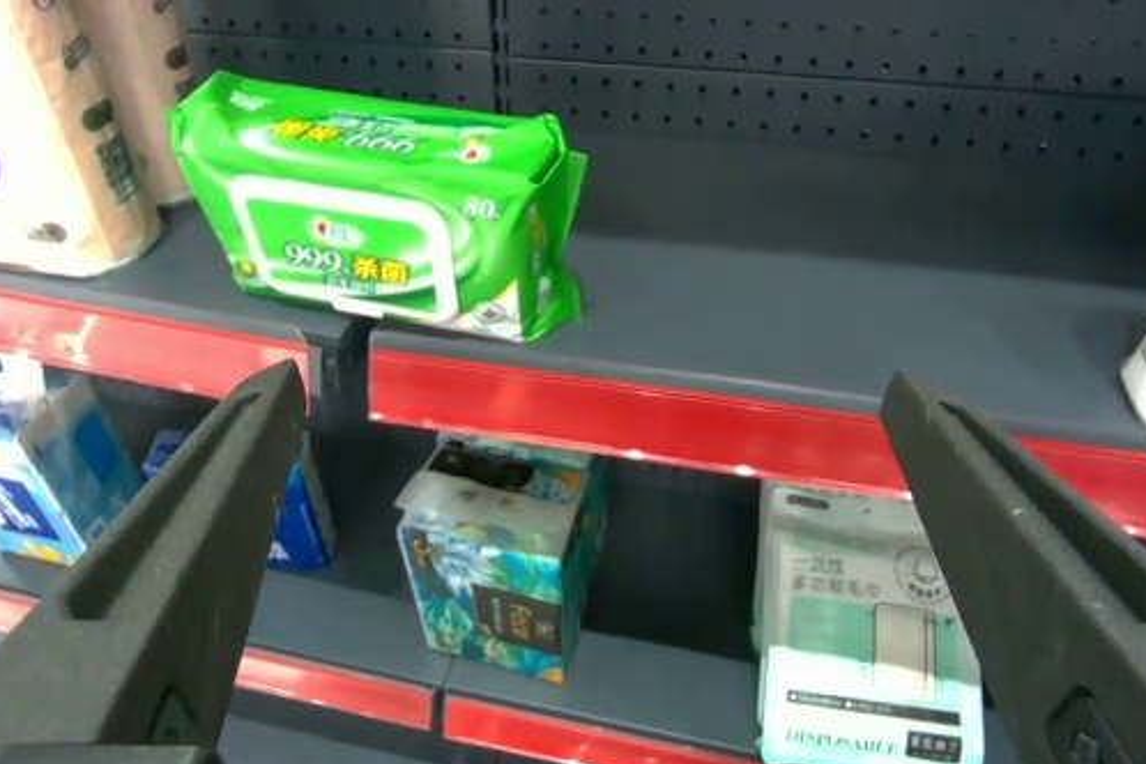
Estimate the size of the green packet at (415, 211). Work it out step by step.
True size ≈ 19.0 cm
Edge pixels: (189, 181), (568, 232)
Size in pixels = √((568 − 189)² + (232 − 181)²) = 382 px
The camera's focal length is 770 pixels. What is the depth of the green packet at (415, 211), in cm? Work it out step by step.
Distance from the camera = focal length × true size / size in pixels = 770 × 19.0 / 382 = 38.3 cm
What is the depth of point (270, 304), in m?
0.427
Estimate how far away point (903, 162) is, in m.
0.561
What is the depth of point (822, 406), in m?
0.368
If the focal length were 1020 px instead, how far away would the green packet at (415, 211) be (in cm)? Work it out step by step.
Distance from the camera = focal length × true size / size in pixels = 1020 × 19.0 / 382 = 50.7 cm
